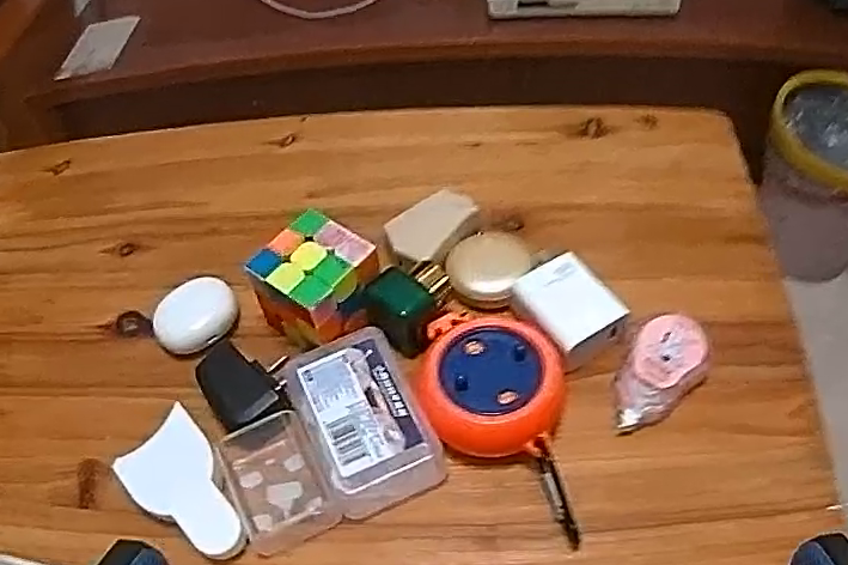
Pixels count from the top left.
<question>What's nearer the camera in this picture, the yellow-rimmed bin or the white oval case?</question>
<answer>white oval case</answer>
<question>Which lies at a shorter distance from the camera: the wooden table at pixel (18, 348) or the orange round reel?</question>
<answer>orange round reel</answer>
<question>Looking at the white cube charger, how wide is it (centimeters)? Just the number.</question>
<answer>6.0</answer>
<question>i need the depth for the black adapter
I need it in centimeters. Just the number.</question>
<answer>38.4</answer>
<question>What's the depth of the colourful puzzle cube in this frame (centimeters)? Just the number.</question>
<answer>38.8</answer>
